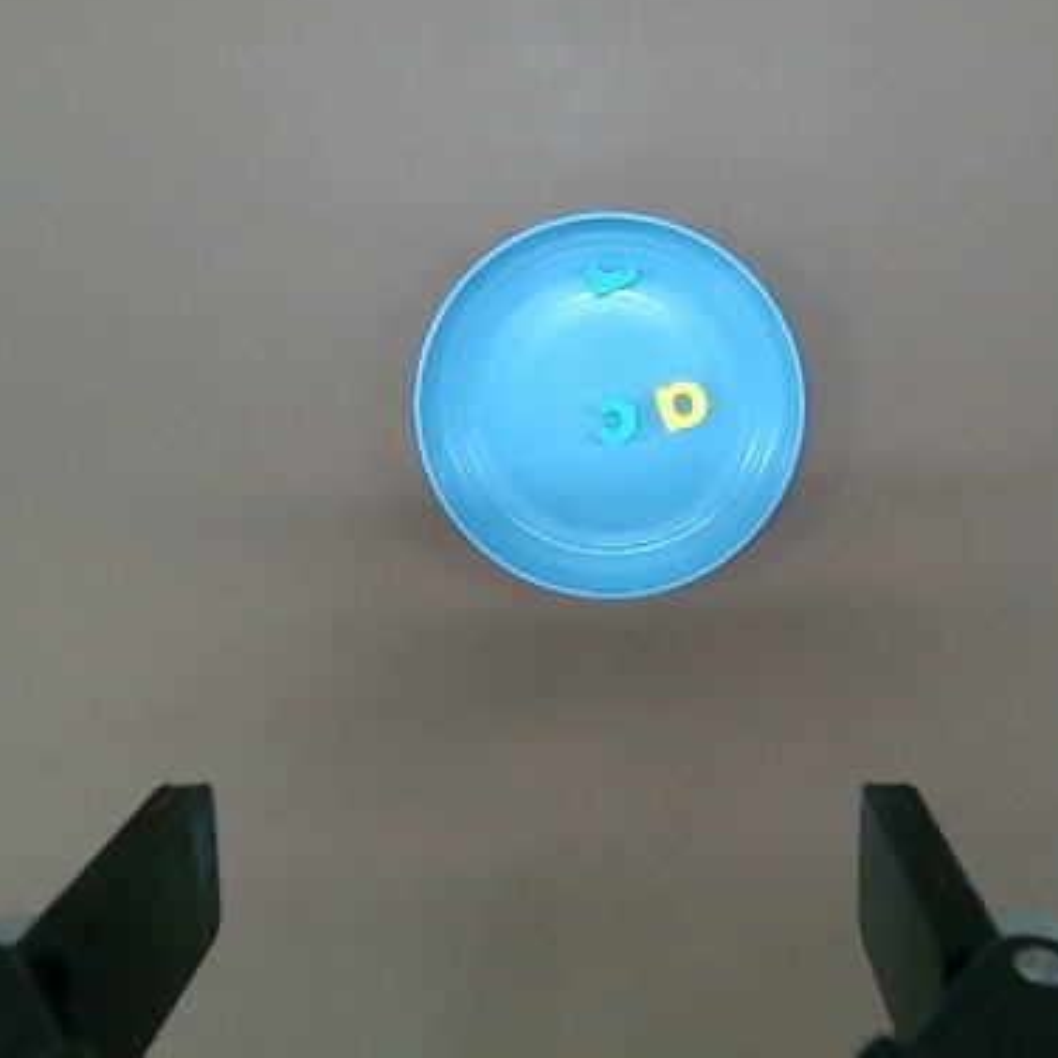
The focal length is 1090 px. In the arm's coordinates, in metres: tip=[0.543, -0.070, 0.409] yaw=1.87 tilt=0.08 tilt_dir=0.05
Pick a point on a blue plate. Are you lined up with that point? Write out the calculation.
Blue plate: pixel (612, 367)
Where the gripper would land: (606, 387)
Gap right in the image ≈ 0.003 m
Gap up in the image ≈ 0.011 m
Image right, in the arm's axes = (cos(yaw), sin(yaw)) = (cos(1.87), sin(1.87)) = (-0.295, 0.956)
Image up, in the arm's axes = (-sin(yaw), cos(yaw)) = (-0.956, -0.295)
Move = gap right × image right + gap up × image up = 0.003 × (-0.295, 0.956) + 0.011 × (-0.956, -0.295) = (-0.011, 0.000) m
New position = tip + move = (0.543, -0.070) + (-0.011, 0.000) = (0.532, -0.070) m
Distance to move = √((-0.011)² + 0.000²) = 0.011 m
Lined up (within 0.02 m)? 0.011 < 0.02, so yes
